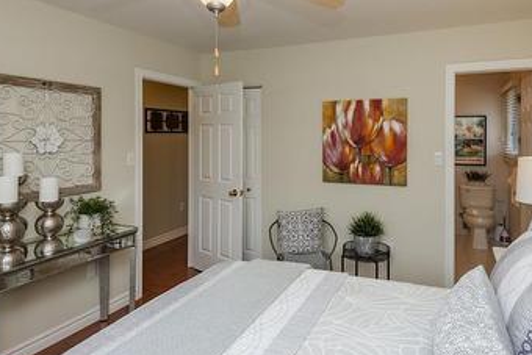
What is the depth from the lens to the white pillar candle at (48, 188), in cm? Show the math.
Opposite edges: (48, 176), (48, 202)
Real span across the view ≈ 16.6 cm
Span in the image = 202 − 176 = 26 px
Focal length ≈ 370 px
Distance from the camera = focal length × real span ÷ span in the image = 370 × 16.6 ÷ 26 = 236.2 cm
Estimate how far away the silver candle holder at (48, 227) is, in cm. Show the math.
Opposite edges: (48, 201), (48, 257)
Real span across the view ≈ 35.7 cm
Span in the image = 257 − 201 = 56 px
Distance from the camera = focal length × real span ÷ span in the image = 370 × 35.7 ÷ 56 = 235.9 cm
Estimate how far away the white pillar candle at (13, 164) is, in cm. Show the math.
Opposite edges: (14, 151), (14, 177)
Real span across the view ≈ 15.8 cm
Span in the image = 177 − 151 = 26 px
Distance from the camera = focal length × real span ÷ span in the image = 370 × 15.8 ÷ 26 = 224.8 cm
